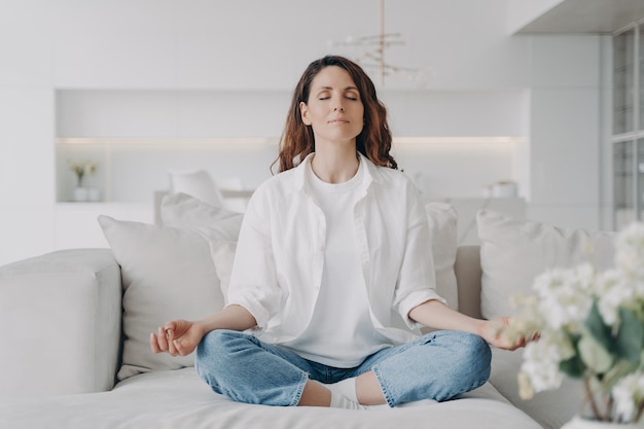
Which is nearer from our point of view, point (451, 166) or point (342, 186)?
point (342, 186)

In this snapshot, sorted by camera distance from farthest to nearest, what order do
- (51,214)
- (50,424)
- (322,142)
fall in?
(51,214), (322,142), (50,424)

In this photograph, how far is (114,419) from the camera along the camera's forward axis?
1612 millimetres

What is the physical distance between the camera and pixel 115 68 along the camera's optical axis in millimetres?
6793

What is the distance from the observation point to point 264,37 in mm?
6887

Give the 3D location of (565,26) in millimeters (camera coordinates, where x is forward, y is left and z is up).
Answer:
(6770, -1997, 1545)

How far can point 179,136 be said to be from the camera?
23.0 ft

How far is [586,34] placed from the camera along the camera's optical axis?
702 centimetres

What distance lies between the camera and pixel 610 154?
23.1 ft

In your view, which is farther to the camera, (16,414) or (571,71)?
(571,71)

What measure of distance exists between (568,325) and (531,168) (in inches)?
252

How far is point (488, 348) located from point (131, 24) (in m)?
5.68

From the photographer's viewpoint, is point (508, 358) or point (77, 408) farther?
point (508, 358)

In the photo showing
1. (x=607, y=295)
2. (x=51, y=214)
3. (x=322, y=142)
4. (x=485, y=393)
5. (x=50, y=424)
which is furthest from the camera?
(x=51, y=214)

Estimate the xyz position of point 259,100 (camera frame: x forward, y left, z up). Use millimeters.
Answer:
(7004, 529, 970)

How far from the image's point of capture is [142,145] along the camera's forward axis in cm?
721

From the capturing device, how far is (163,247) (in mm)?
2322

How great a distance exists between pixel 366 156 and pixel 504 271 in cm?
54

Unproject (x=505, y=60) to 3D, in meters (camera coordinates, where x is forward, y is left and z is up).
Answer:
(6.97, -1.55, 1.30)

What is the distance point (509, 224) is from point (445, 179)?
4.85 m

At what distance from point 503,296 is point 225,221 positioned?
872 mm

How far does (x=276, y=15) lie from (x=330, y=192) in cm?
497

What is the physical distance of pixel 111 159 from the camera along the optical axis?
283 inches
